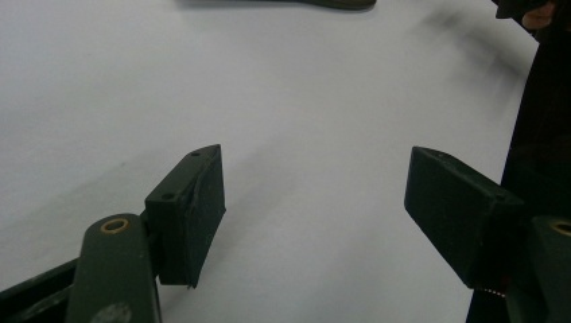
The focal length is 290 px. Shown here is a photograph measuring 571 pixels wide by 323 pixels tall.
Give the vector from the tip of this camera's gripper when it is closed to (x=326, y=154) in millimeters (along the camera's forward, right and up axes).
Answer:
(71, 16, 7)

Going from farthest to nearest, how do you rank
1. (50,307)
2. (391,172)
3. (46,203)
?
(391,172), (46,203), (50,307)

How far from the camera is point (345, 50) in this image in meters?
0.246

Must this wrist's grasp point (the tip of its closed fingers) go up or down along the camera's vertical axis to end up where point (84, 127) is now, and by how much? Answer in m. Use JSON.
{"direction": "up", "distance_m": 0.018}

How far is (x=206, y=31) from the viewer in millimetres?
193

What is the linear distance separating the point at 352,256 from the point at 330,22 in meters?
0.200

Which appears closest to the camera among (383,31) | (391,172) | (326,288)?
(326,288)

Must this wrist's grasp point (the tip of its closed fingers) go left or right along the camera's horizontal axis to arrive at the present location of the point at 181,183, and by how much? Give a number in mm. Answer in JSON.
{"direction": "left", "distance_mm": 37}

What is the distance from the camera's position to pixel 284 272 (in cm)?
13.8

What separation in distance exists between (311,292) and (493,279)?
0.083 m

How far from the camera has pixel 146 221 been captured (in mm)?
73

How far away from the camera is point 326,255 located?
15.0cm

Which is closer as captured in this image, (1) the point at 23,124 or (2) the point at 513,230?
(2) the point at 513,230

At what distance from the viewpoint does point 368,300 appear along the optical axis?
0.147 m

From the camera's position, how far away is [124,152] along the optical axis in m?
0.136

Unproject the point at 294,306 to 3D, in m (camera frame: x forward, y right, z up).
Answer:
(0.132, 0.004, -0.066)

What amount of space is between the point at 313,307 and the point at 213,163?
88 millimetres

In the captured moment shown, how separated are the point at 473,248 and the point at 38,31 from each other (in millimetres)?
207

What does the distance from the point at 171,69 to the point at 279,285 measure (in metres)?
0.132

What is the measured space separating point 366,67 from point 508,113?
0.183 meters

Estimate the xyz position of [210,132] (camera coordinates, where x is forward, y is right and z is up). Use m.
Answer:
(0.159, -0.041, 0.016)

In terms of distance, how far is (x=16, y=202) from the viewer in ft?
0.366

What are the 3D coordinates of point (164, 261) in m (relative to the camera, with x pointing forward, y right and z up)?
(0.072, -0.030, -0.025)

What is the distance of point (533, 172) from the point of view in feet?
0.864

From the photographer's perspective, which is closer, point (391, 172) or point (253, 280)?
point (253, 280)

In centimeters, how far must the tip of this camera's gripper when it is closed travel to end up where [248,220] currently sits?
5.0

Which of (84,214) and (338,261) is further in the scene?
(338,261)
